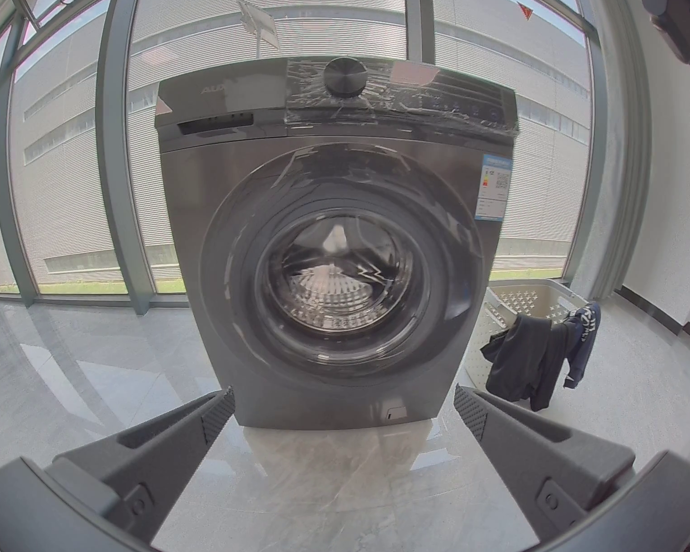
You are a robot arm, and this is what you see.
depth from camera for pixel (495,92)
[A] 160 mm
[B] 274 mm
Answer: B
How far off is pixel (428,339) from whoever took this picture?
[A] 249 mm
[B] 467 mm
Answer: B
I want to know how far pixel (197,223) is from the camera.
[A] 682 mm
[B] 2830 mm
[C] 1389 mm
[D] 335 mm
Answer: D
